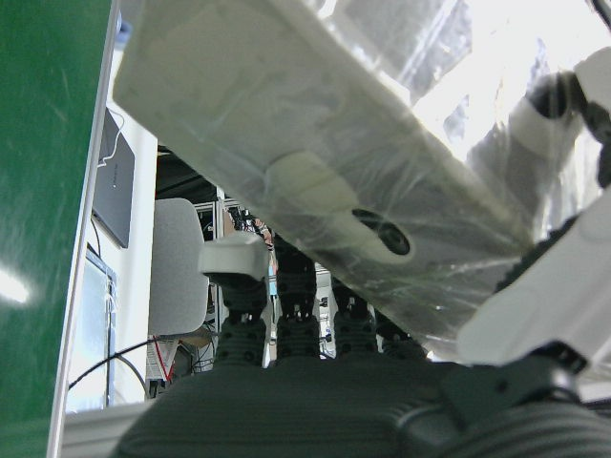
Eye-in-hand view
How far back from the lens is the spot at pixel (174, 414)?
11.8 centimetres

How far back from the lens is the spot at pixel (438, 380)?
12.0 centimetres

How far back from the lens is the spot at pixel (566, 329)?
9.9 centimetres

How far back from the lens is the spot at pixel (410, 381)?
12.5 centimetres

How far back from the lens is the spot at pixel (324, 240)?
19.0 centimetres

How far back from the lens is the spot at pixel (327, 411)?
11.3 centimetres

